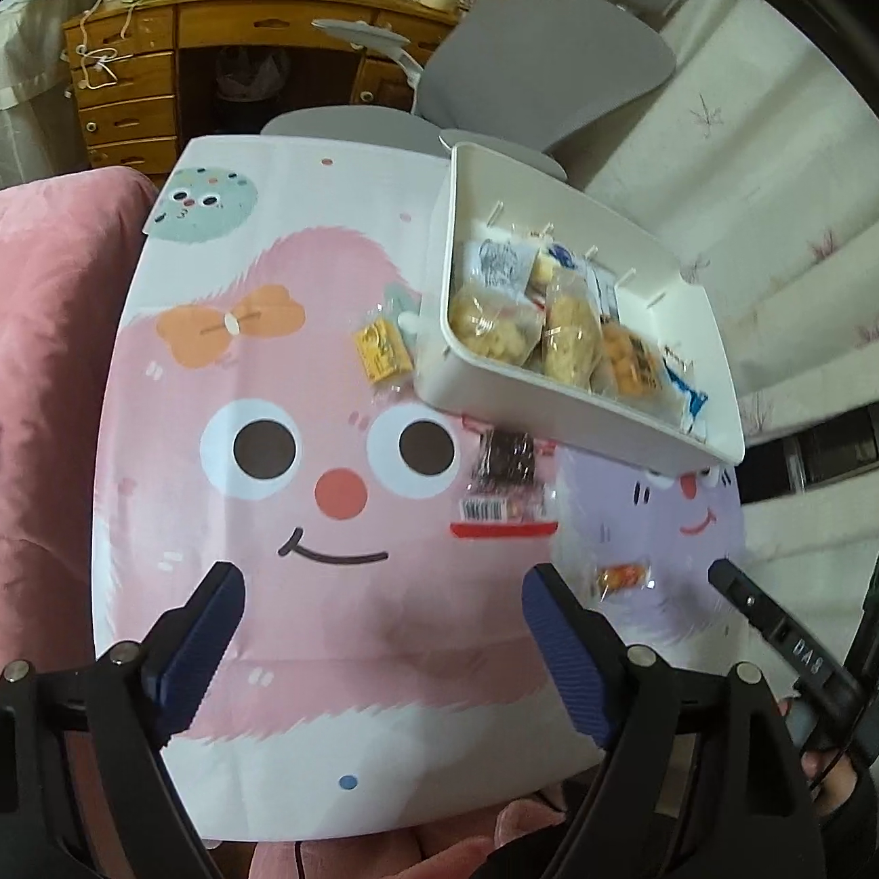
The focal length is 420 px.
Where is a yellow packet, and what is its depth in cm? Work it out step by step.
Pixel: (379, 343)
Endpoints: (360, 358), (403, 342)
Span in the image = sqrt((403 - 360)^2 + (358 - 342)^2) = 46 px
Actual span ≈ 3.2 cm
Distance = focal length * actual span / span in the image = 420 * 3.2 / 46 = 29.2 cm
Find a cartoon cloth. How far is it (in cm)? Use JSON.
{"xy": [382, 689], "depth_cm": 24.4}
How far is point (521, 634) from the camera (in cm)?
27.5
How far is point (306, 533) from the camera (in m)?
0.26
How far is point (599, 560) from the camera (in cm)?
30.6
